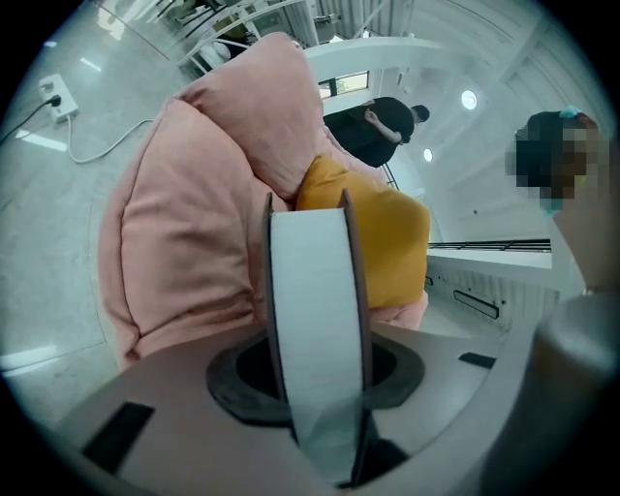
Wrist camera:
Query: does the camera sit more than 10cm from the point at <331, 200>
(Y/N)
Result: Y.
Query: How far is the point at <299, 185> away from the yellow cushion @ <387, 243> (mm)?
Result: Approx. 242mm.
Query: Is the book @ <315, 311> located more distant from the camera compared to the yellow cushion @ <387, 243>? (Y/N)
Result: N.
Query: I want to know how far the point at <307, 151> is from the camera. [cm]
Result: Approx. 23.0cm.
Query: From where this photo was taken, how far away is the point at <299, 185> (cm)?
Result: Approx. 28.7cm.
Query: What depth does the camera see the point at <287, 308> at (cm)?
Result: Approx. 6.7cm.
